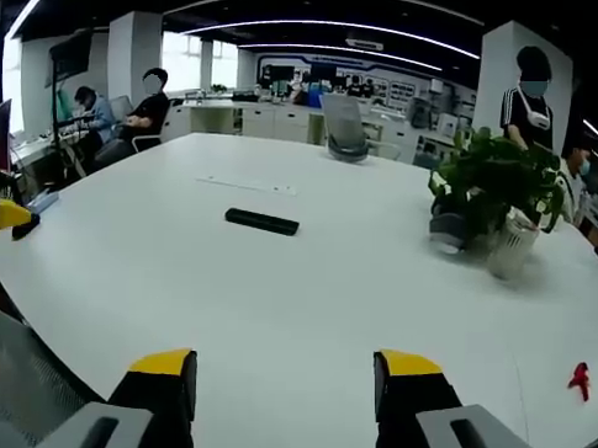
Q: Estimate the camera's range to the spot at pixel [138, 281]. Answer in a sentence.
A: That's 33.9 centimetres.
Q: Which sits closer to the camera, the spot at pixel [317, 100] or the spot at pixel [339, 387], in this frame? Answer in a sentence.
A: That's the spot at pixel [339, 387].
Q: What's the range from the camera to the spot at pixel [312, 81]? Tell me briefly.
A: Roughly 462.8 centimetres from the viewpoint.
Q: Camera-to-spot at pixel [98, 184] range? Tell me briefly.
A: Approximately 64.0 centimetres.
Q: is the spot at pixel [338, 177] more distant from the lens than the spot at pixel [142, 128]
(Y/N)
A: N
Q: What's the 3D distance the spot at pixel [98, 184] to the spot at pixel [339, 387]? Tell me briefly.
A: ~84.7 centimetres
